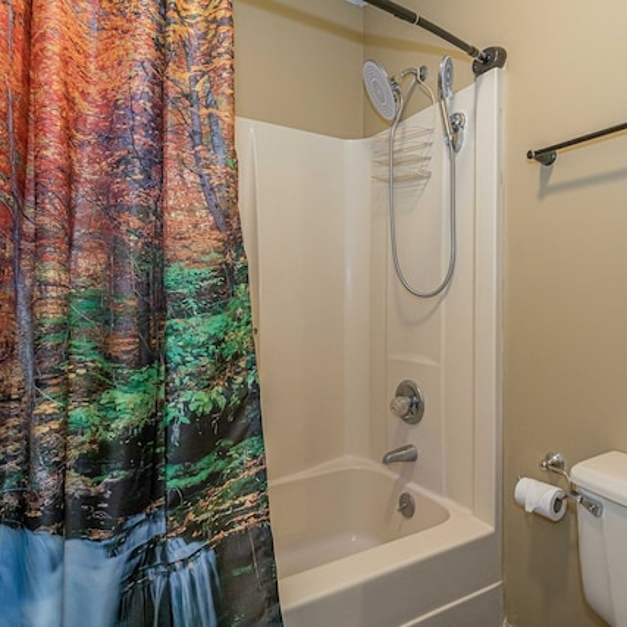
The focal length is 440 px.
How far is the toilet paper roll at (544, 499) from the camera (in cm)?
115.0
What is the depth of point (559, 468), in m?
1.218
